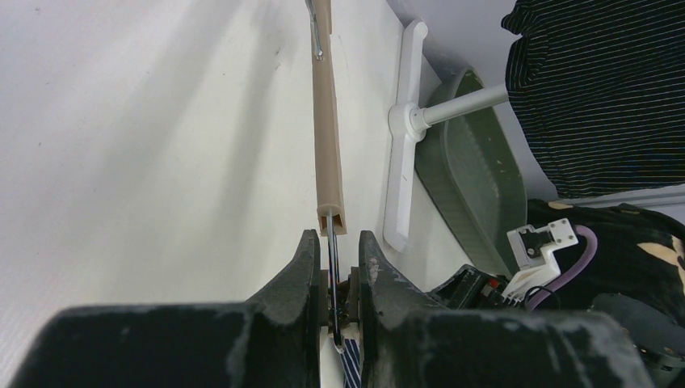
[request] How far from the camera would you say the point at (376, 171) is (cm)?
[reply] approx. 44.2 cm
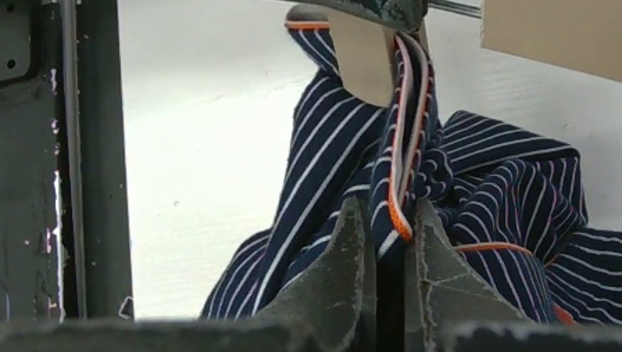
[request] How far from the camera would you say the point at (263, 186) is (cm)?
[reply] approx. 36.5 cm
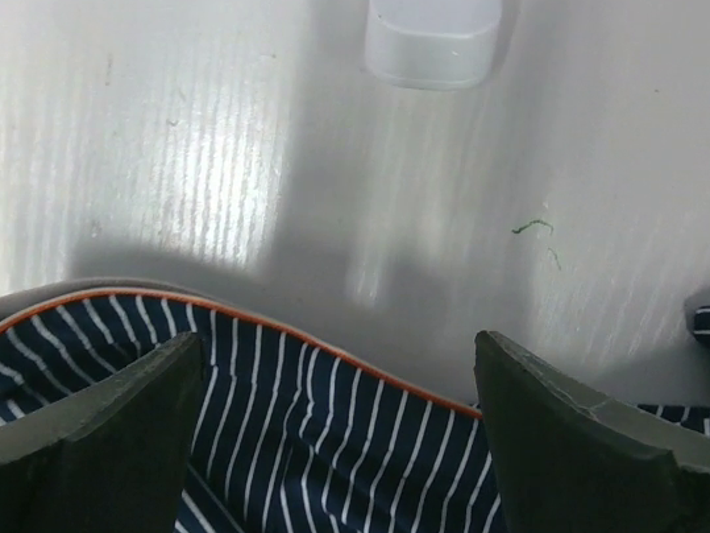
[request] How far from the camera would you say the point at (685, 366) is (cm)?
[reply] approx. 16.6 cm
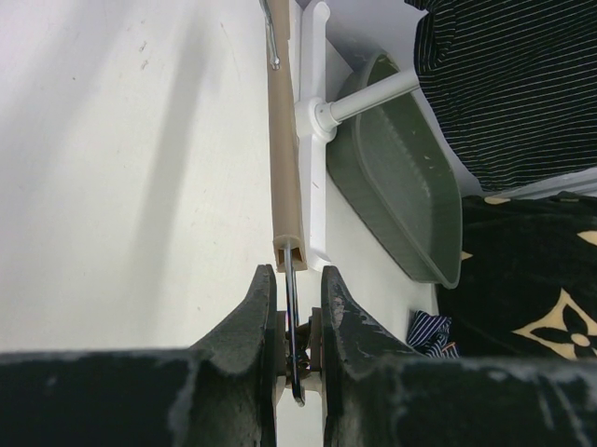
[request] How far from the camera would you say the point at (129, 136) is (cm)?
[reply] approx. 30.5 cm
